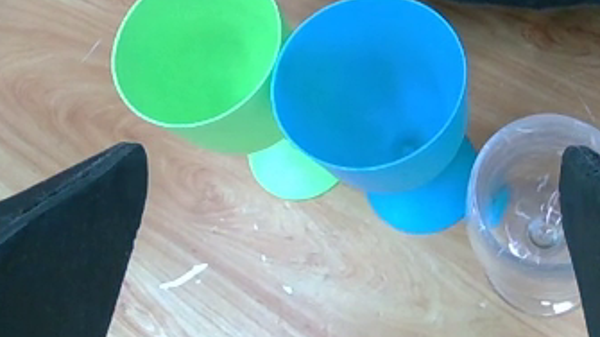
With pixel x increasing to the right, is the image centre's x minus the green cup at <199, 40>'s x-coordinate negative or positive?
positive
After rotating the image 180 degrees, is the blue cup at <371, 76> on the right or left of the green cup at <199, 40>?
left
